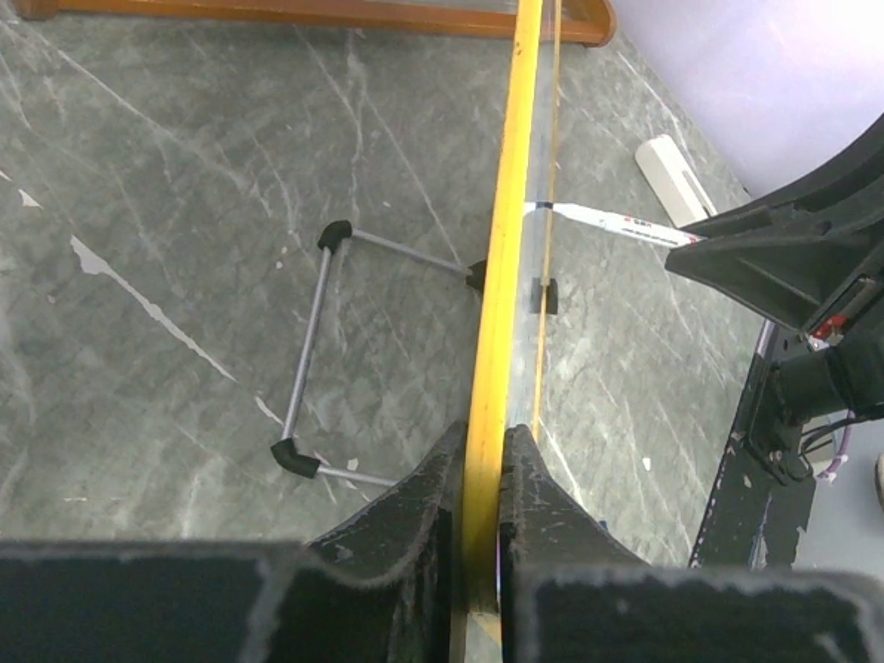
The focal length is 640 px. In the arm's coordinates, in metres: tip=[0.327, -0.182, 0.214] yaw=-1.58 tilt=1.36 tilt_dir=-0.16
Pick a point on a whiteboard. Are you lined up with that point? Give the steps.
Whiteboard: pixel (497, 297)
Going straight down, the gripper lands at: (242, 541)
Offset right in the image ~ -0.018 m (measured in the arm's xy plane; from this camera angle, the point appears right of the landing spot)
Offset up in the image ~ 0.017 m
Image right, in the arm's axes = (cos(yaw), sin(yaw)) = (cos(-1.58), sin(-1.58)) = (-0.009, -1.000)
Image up, in the arm's axes = (-sin(yaw), cos(yaw)) = (1.000, -0.009)
Move = offset right * image right + offset up * image up = -0.018 * (-0.009, -1.000) + 0.017 * (1.000, -0.009) = (0.017, 0.018) m
New position = tip + move = (0.327, -0.182) + (0.017, 0.018) = (0.344, -0.164) m
Length of the move = sqrt(0.017**2 + 0.018**2) = 0.025 m
Lined up (within 0.02 m)? 0.025 >= 0.02, so no
